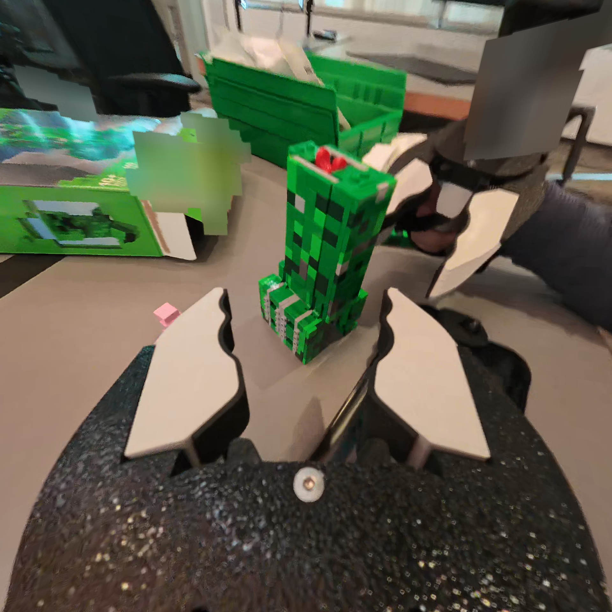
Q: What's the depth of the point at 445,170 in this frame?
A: The depth is 19.9 cm.
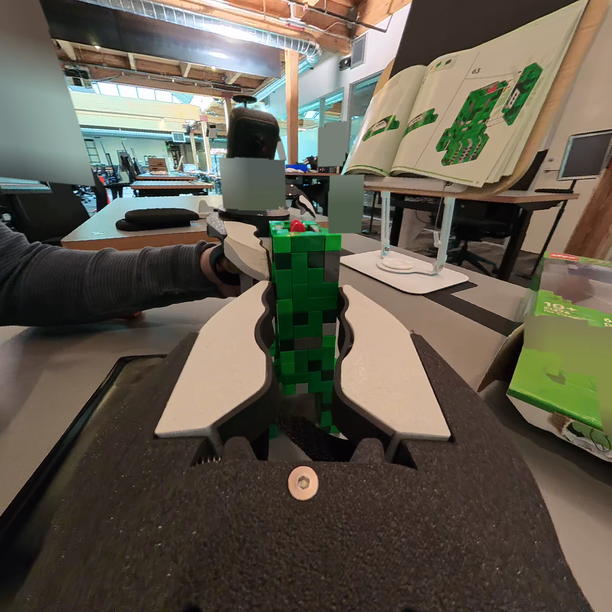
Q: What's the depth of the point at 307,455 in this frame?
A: The depth is 17.8 cm.
